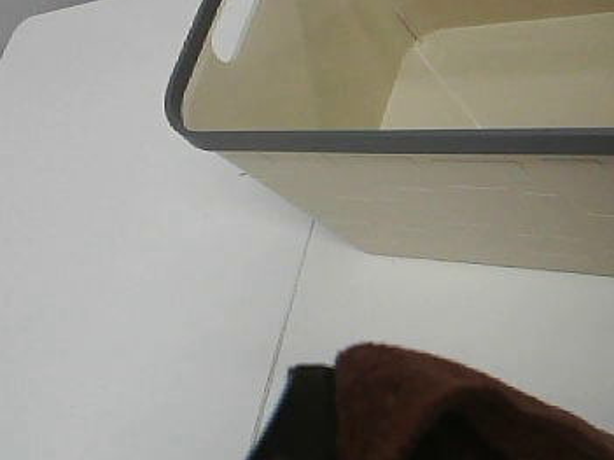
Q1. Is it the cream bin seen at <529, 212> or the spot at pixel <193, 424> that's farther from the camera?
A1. the spot at pixel <193, 424>

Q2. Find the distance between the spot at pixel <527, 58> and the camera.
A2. about 688 mm

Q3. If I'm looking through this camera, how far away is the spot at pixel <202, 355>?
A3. about 741 mm

